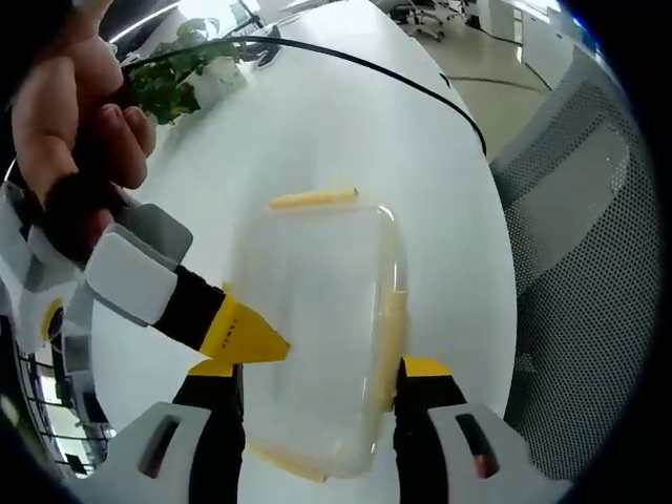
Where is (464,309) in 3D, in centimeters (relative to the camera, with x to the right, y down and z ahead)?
(10.8, 4.4, 15.2)

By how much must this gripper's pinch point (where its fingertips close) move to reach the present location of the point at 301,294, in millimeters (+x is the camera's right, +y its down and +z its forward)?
(-24, -13, 83)

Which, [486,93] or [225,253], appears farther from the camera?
[486,93]

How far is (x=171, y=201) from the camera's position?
38.5 centimetres

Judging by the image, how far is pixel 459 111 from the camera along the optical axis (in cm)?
20.3

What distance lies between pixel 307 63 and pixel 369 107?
0.29 meters

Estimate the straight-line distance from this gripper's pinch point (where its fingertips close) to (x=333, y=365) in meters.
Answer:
0.07

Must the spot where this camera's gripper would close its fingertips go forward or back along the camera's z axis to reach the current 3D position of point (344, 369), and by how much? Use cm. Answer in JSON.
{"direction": "forward", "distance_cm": 4.8}

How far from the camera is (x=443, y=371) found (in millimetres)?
81

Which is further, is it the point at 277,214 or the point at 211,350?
the point at 277,214

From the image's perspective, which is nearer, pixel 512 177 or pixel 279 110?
pixel 512 177

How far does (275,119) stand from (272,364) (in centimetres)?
36.5

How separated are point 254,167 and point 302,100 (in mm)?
154

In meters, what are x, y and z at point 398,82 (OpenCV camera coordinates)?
(0.106, -0.267, 0.256)

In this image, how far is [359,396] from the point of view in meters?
0.16

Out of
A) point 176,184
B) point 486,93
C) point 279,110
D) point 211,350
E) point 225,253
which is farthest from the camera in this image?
point 486,93

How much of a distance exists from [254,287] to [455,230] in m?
0.21

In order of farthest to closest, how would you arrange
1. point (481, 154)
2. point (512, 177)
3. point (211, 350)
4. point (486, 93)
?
point (486, 93), point (481, 154), point (512, 177), point (211, 350)

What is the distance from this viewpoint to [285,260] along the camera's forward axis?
22.5 centimetres

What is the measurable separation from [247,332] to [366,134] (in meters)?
0.25

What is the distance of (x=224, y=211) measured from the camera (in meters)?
0.29

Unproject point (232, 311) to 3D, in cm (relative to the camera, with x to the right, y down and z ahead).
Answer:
(-4.0, 2.3, 8.4)

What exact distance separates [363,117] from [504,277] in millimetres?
251

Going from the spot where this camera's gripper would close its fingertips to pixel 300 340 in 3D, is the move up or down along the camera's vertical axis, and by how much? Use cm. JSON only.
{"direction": "down", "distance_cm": 2.9}

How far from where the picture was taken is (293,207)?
0.798 ft

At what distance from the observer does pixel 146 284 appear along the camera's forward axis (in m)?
0.06

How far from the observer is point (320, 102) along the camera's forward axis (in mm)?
296
